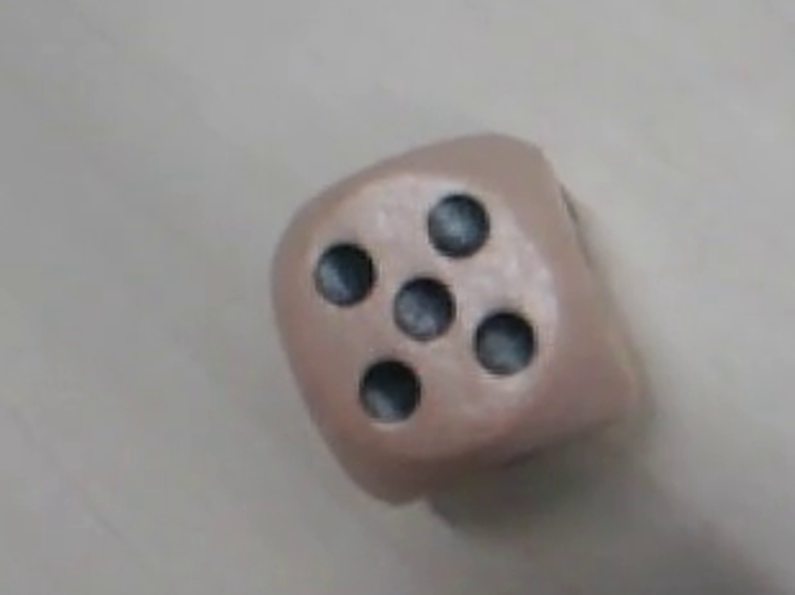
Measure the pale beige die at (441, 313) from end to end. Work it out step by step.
Physical span ~ 3.0 cm
Edges: (381, 162), (501, 462)
Span in the image = sqrt((501 - 381)**2 + (462 - 162)**2) = 323 px
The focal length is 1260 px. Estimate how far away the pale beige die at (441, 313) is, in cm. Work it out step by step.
Distance = focal length * physical span / span in the image = 1260 * 3.0 / 323 = 11.7 cm
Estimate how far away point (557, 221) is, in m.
0.117
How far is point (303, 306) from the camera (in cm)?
11.6
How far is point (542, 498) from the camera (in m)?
0.141
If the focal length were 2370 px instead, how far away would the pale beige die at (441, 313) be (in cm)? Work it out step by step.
Distance = focal length * physical span / span in the image = 2370 * 3.0 / 323 = 22.0 cm
